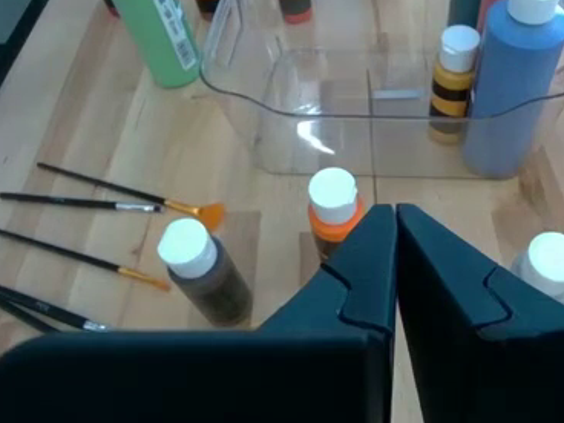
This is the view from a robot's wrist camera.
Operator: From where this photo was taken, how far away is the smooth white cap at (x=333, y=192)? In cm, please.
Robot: Its depth is about 27.7cm.
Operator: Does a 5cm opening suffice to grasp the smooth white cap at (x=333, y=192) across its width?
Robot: Yes
